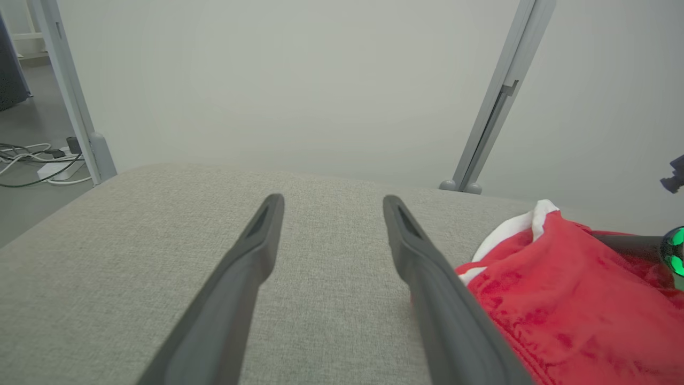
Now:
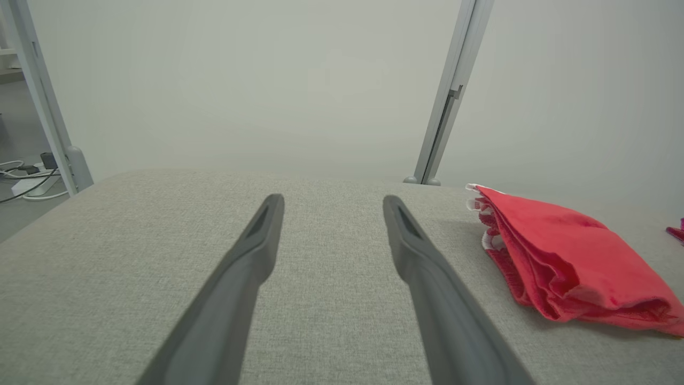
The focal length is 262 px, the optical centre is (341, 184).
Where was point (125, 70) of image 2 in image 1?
[149, 54]
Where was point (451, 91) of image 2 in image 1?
[504, 86]
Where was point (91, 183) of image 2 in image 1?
[113, 172]
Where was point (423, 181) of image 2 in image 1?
[462, 185]
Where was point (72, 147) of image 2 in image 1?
[96, 134]
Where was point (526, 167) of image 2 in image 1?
[580, 176]
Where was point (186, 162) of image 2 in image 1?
[209, 154]
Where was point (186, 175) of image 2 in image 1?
[210, 173]
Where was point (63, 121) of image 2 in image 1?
[87, 106]
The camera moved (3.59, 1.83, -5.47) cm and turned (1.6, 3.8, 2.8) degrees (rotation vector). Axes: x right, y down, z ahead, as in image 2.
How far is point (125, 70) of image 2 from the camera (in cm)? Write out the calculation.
Match in image 1: (149, 54)
Lens distortion: too large to triangulate
Depth by eye: about 61.2 cm
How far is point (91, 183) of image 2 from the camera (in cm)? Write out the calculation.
Match in image 1: (113, 172)
Lens distortion: too large to triangulate
Depth by eye: about 76.1 cm
